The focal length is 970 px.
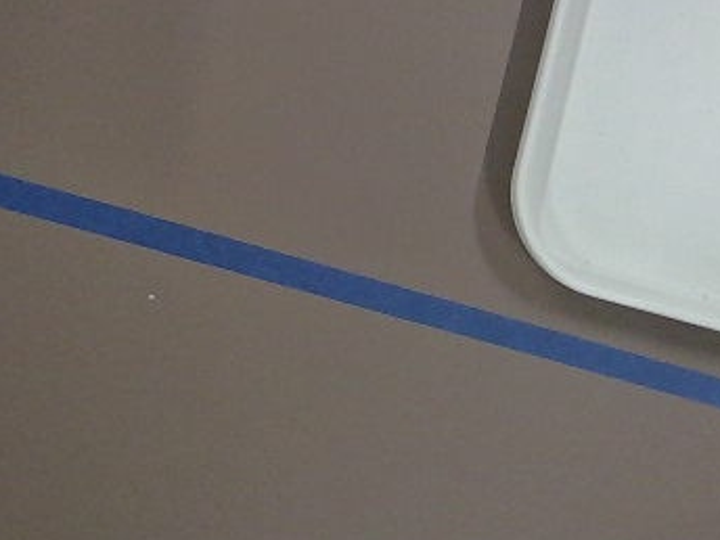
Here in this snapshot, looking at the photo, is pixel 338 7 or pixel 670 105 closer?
pixel 338 7

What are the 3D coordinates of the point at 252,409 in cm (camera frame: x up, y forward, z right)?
(-4.3, 30.8, -3.4)

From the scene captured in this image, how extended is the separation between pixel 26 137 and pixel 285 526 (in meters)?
0.14

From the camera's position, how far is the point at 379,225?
317 millimetres

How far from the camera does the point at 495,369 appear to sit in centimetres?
32.5

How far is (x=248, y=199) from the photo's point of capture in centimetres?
30.8

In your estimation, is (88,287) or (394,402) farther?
(394,402)

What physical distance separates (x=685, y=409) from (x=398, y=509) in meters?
0.10

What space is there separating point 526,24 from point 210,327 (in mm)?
147

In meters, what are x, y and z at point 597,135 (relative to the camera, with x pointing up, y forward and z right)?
(0.046, 0.331, 0.081)

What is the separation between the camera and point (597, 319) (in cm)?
33.3

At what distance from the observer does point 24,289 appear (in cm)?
29.3

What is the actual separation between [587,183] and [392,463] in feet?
0.37

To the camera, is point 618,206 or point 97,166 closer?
point 97,166

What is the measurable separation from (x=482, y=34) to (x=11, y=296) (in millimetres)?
174

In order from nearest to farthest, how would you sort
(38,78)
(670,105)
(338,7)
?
(38,78), (338,7), (670,105)

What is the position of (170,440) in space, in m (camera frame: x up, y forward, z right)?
(-0.052, 0.302, -0.058)

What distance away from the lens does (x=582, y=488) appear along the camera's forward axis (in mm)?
331

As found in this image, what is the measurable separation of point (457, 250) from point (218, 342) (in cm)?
8.3

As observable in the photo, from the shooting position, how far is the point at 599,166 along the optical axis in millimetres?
331

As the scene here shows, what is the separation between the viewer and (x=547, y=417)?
0.33m

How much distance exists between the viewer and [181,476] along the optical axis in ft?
0.99

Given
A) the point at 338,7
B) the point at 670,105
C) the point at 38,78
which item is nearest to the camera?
the point at 38,78
